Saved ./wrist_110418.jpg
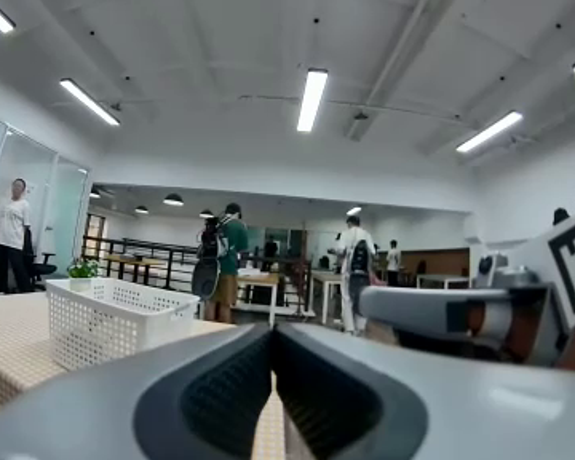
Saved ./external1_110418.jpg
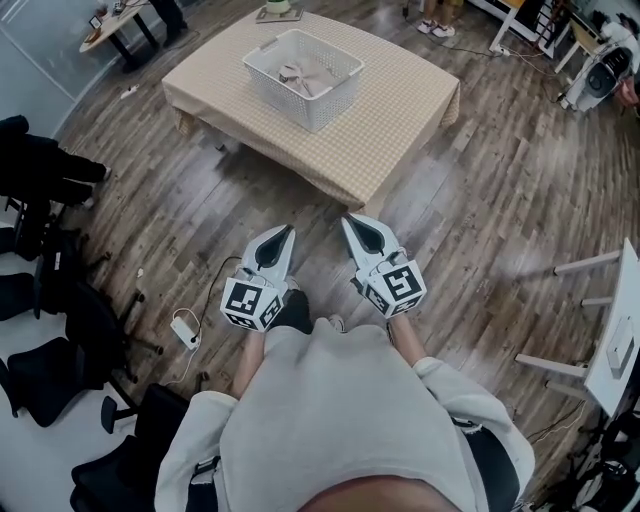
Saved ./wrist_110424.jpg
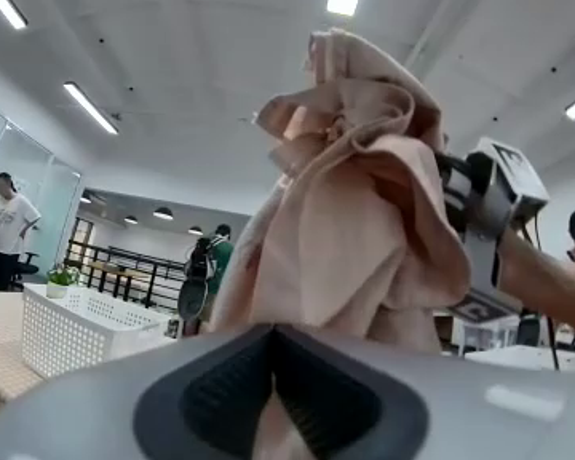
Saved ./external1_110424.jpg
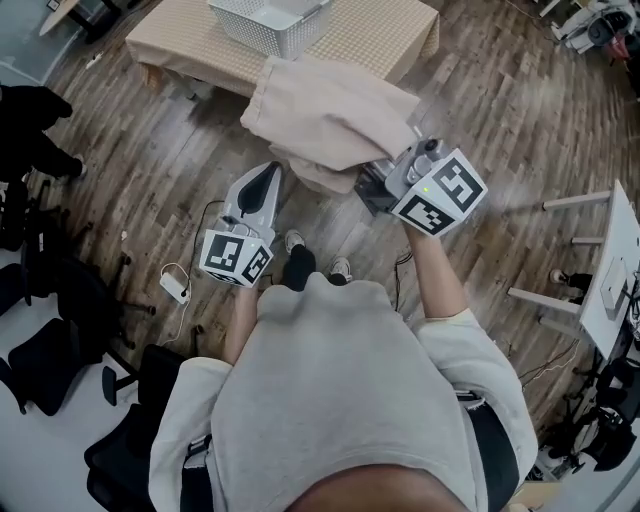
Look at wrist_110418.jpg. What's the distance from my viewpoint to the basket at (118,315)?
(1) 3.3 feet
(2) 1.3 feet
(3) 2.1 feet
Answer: (2) 1.3 feet
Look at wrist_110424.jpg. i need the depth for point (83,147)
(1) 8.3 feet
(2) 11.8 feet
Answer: (2) 11.8 feet
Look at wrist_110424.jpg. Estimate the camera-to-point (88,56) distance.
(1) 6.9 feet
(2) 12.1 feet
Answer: (1) 6.9 feet
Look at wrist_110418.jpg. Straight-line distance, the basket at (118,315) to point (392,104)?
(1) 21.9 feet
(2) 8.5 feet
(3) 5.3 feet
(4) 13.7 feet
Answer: (4) 13.7 feet
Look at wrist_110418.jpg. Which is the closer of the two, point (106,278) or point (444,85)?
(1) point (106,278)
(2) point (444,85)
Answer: (1) point (106,278)
